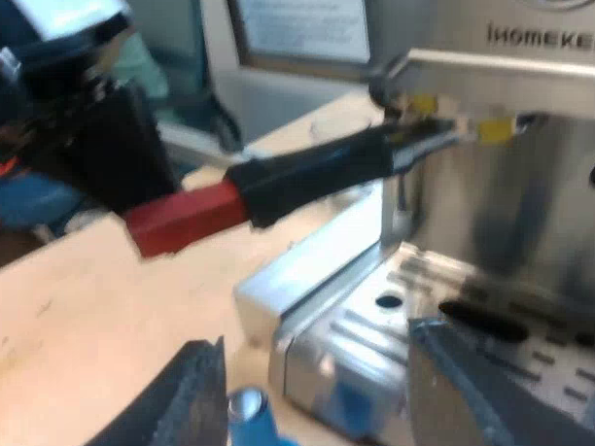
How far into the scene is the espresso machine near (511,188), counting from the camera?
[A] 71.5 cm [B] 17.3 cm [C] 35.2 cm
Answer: C
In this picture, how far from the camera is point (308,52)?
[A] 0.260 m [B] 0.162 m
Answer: A
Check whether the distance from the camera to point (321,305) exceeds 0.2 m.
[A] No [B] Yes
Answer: B
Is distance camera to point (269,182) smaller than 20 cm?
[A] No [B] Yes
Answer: A
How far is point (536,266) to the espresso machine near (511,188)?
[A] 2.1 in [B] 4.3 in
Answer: A
